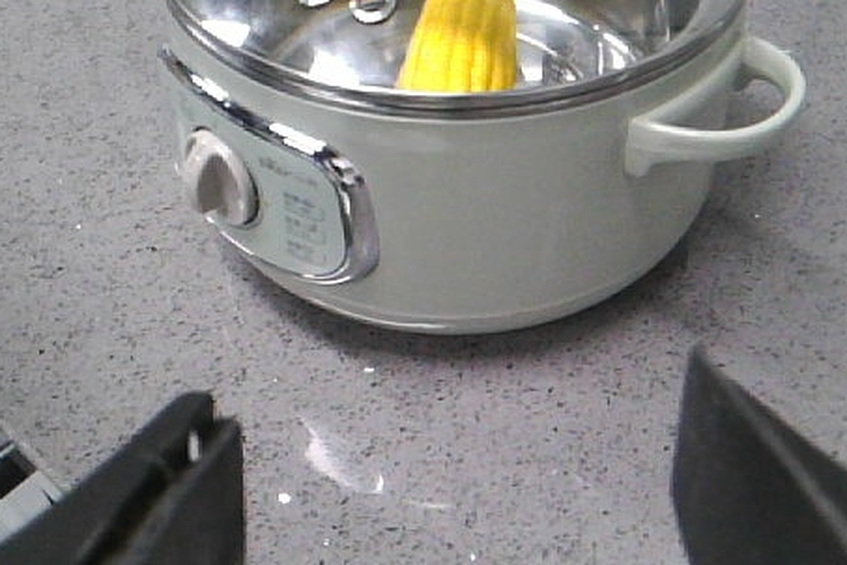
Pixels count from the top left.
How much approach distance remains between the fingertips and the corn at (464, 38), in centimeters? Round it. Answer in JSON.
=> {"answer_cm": 30}
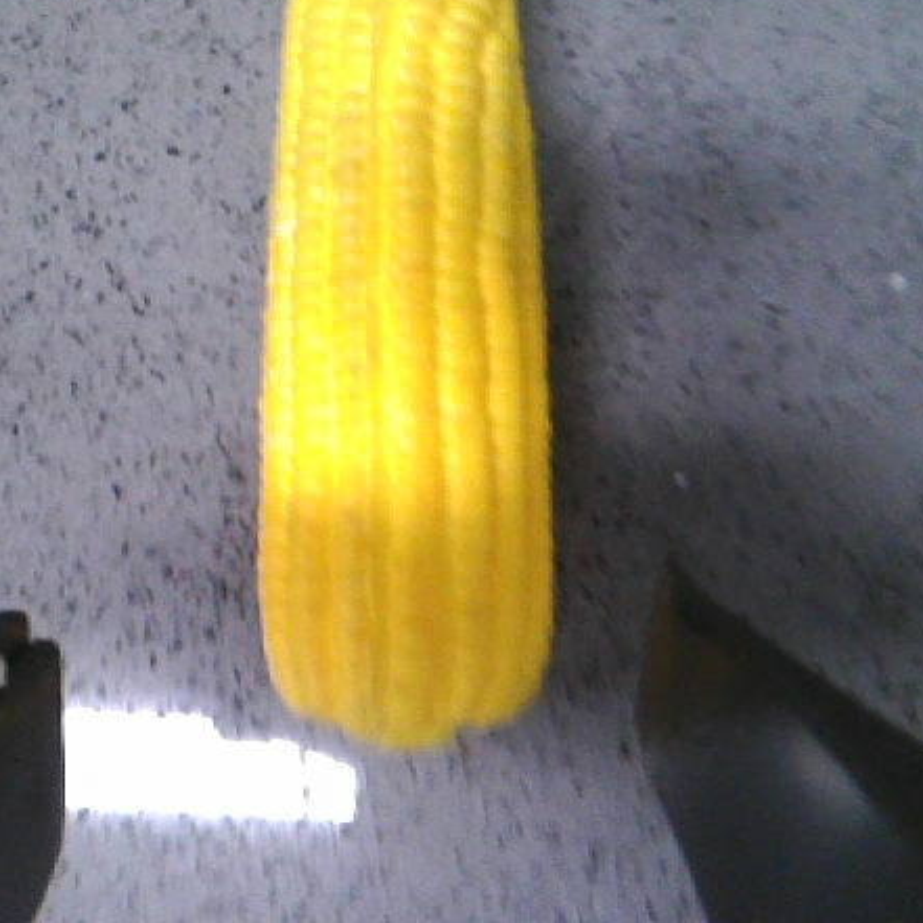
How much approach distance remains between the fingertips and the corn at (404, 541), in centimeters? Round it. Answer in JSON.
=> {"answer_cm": 5}
